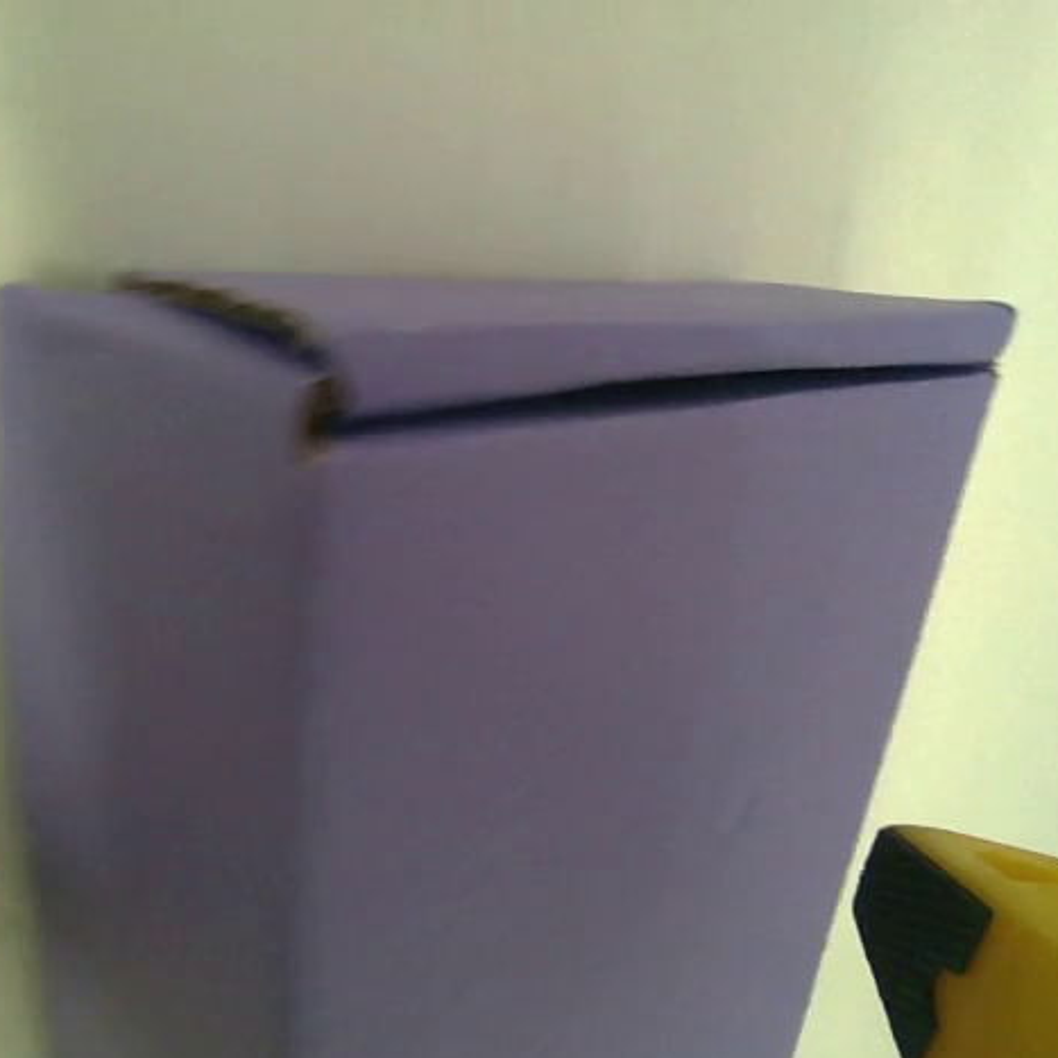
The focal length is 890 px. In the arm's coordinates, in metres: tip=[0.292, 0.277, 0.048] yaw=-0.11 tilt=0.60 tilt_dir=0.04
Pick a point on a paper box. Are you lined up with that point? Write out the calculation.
Paper box: at (585, 683)
Going straight down, the gripper lands at: (417, 878)
Error right in the image ≈ 0.016 m
Error up in the image ≈ 0.023 m
Image right, in the arm's axes = (cos(yaw), sin(yaw)) = (cos(-0.11), sin(-0.11)) = (0.994, -0.110)
Image up, in the arm's axes = (-sin(yaw), cos(yaw)) = (0.110, 0.994)
Move = error right × image right + error up × image up = 0.016 × (0.994, -0.110) + 0.023 × (0.110, 0.994) = (0.018, 0.021) m
Target = tip + move = (0.292, 0.277) + (0.018, 0.021) = (0.310, 0.298) m
Length of the move = √(0.018² + 0.021²) = 0.028 m
Lined up (within 0.02 m)? 0.028 ≥ 0.02, so no
